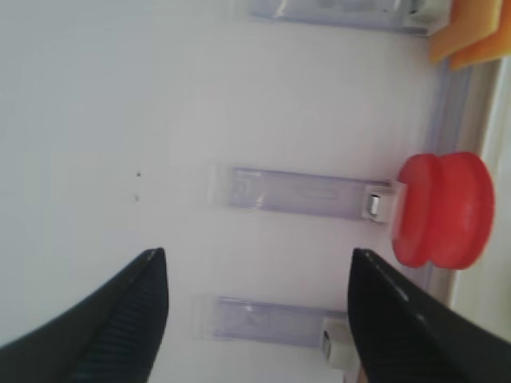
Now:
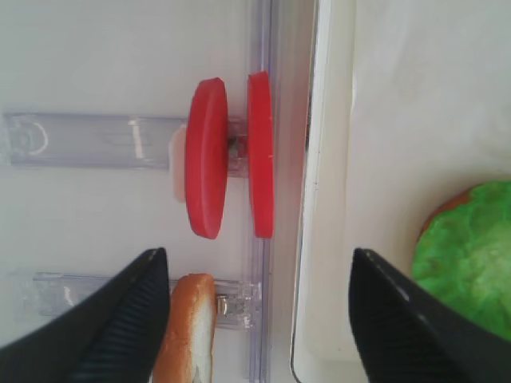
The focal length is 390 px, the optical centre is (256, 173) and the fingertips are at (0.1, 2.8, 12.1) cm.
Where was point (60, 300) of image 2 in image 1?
[234, 322]
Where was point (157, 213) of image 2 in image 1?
[338, 254]
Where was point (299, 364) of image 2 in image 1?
out of view
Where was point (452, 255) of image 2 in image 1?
out of view
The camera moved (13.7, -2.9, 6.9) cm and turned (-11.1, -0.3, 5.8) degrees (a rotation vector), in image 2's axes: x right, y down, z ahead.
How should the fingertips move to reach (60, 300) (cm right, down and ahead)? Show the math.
In image 1: (234, 322)
Lens distortion: small
Without the rotation = (234, 322) rotated by (11.1, 0.3, -5.8) degrees = (248, 242)
Parallax in x = 248 - 60 = 188 px
Pixels from centre = 248 - 256 = -8 px
Depth = (focal length · move right - pixels from centre · move ahead) / parallax = (390 · 13.7 - (-8) · 6.9) / 188 = (5343 - (-55.2)) / 188 = 5398.2 / 188 = 28.7 cm
Right of the camera ≈ -14.3 cm
Down from the camera ≈ 9.2 cm
From the fingertips = (right, down, depth) - fingertips = (-14.3, 9.2, 28.7) - (0.1, 2.8, 12.1) = (-14.4, 6.4, 16.6) cm
Between the fingers? no
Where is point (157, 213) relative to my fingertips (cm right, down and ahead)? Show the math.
In image 1: (338, 254)
Lens distortion: small
Without the rotation = (338, 254) rotated by (11.1, 0.3, -5.8) degrees = (342, 169)
Parallax in x = 342 - 157 = 185 px
Pixels from centre = 342 - 256 = 86 px
Depth = (focal length · move right - pixels from centre · move ahead) / parallax = (390 · 13.7 - 86 · 6.9) / 185 = (5343 - 593.4) / 185 = 4749.6 / 185 = 25.7 cm
Right of the camera = (x - centre x) · depth / focal length = (157 - 256) · 25.7 / 390 = -6.5 cm
Down from the camera = (y - centre y) · depth / focal length = (213 - 173) · 25.7 / 390 = 2.6 cm
From the fingertips = (right, down, depth) - fingertips = (-6.5, 2.6, 25.7) - (0.1, 2.8, 12.1) = (-6.6, -0.2, 13.6) cm
Between the fingers? no
